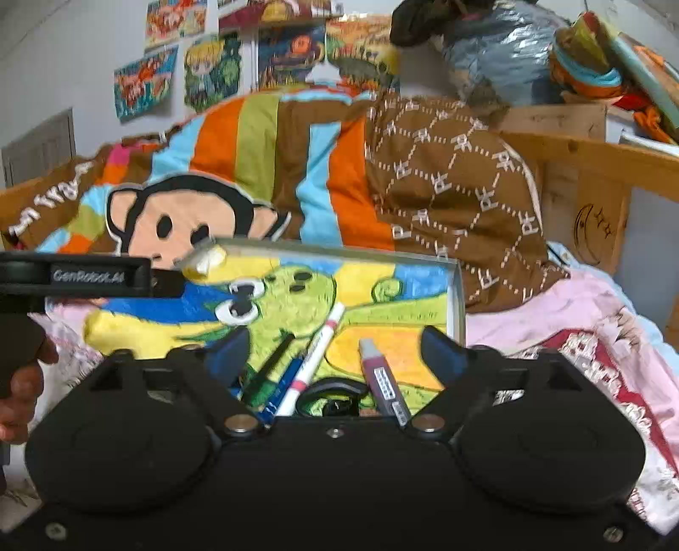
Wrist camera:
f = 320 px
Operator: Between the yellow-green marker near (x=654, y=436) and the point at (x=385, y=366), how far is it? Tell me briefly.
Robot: No yellow-green marker in view, so I can't say.
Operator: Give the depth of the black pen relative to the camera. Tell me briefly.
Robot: Approximately 10.3 in.
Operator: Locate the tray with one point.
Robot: (x=456, y=296)
